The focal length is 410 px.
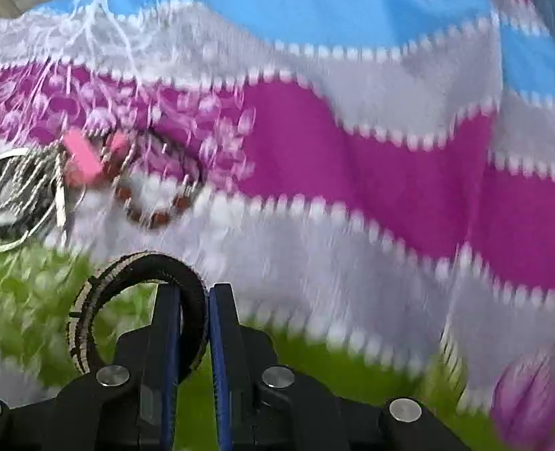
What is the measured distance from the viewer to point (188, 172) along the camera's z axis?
195mm

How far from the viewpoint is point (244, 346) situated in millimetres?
95

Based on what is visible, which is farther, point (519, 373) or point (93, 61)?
point (93, 61)

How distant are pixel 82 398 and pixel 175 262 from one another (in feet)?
0.20

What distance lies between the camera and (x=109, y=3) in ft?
0.81

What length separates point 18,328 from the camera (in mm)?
156

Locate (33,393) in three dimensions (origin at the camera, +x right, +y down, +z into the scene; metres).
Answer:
(-0.098, 0.074, 0.142)

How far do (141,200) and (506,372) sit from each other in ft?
0.59

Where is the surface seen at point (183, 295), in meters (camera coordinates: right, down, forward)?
(-0.027, 0.021, 0.119)

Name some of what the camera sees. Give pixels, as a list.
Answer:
- black-and-white woven bracelet [120,282]

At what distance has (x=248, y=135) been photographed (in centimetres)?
19.8

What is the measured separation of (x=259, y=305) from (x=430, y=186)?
9.7 centimetres

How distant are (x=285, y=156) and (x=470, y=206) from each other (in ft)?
0.28

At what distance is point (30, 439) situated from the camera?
59 mm

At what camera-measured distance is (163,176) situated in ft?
0.64

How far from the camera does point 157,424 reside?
0.07m

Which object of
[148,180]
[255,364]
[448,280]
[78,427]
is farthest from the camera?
[148,180]

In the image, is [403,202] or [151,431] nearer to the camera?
[151,431]
